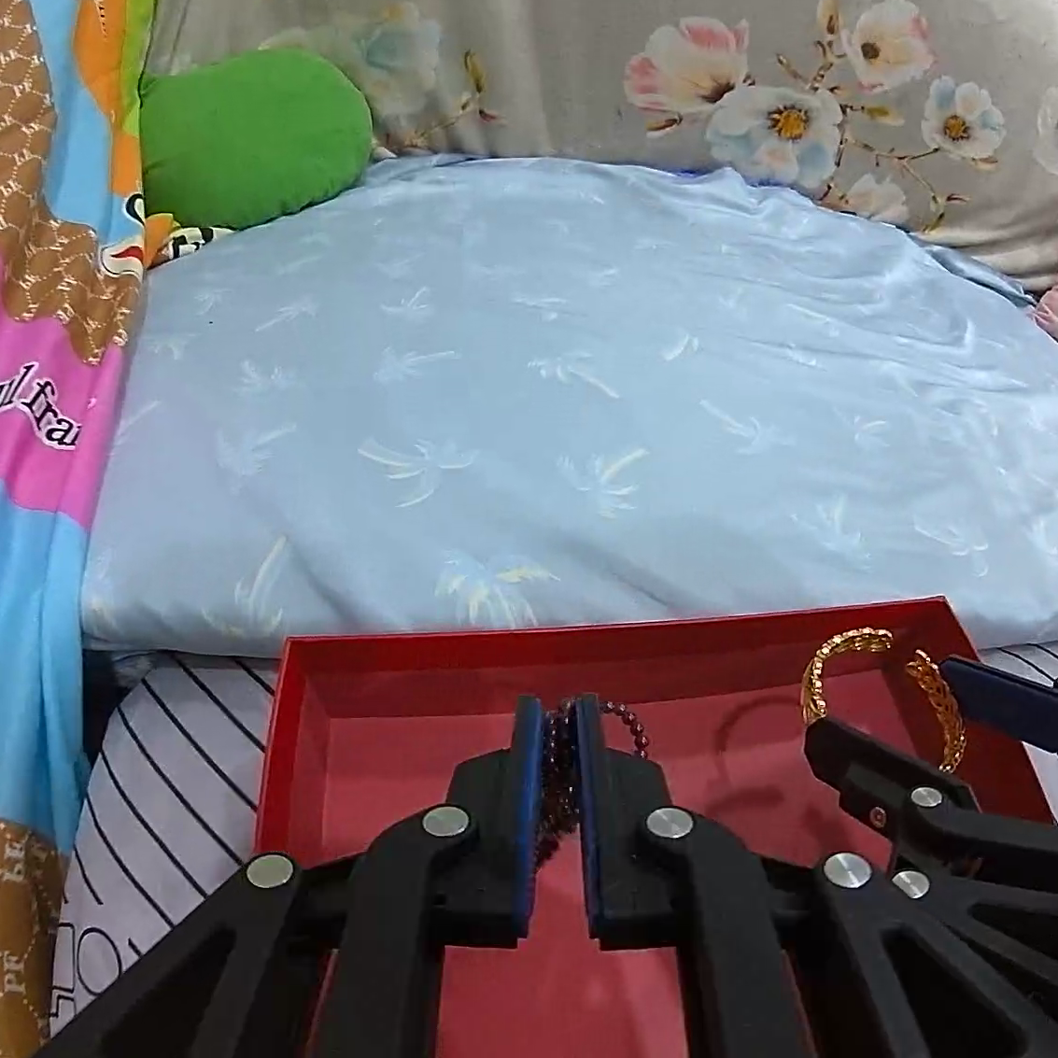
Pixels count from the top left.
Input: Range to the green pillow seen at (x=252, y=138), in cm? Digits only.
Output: 47.2
